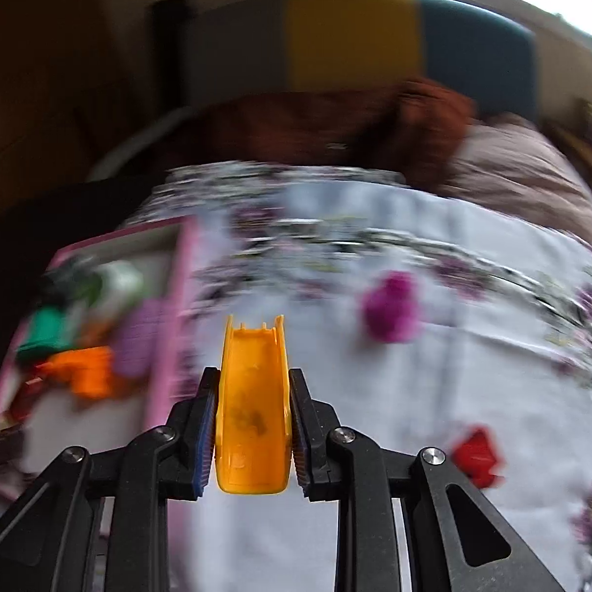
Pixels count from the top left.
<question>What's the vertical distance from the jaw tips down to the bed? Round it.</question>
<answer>approx. 8 cm</answer>
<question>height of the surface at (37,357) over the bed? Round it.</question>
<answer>approx. 2 cm</answer>
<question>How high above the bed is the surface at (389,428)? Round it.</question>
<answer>approx. 0 cm</answer>
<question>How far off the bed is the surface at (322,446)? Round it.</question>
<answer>approx. 11 cm</answer>
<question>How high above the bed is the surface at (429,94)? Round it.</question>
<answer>approx. 7 cm</answer>
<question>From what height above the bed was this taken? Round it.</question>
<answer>approx. 20 cm</answer>
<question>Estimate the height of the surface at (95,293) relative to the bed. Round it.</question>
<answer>approx. 5 cm</answer>
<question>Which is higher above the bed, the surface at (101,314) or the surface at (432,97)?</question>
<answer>the surface at (432,97)</answer>
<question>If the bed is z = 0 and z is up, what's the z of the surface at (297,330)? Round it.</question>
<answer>approx. 0 cm</answer>
